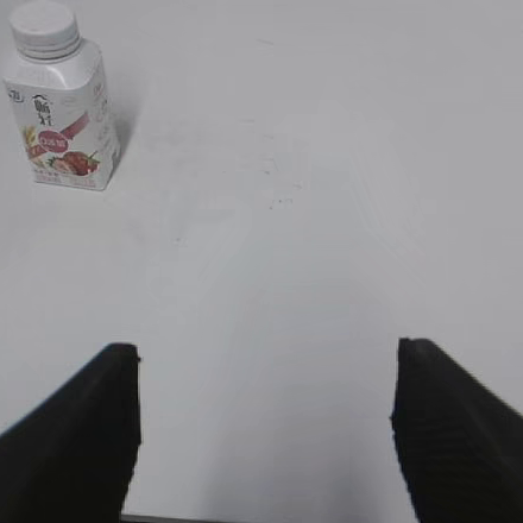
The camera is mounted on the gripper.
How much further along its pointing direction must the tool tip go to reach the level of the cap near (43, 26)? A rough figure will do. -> About 291 millimeters along the axis.
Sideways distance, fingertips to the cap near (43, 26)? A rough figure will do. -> Something like 133 millimeters to the left.
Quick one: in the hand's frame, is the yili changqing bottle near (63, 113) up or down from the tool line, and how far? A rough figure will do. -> Roughly 3 millimeters up.
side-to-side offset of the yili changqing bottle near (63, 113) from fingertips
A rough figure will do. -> 132 millimeters to the left or so.
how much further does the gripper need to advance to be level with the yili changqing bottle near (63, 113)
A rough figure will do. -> That'd be 300 millimeters.
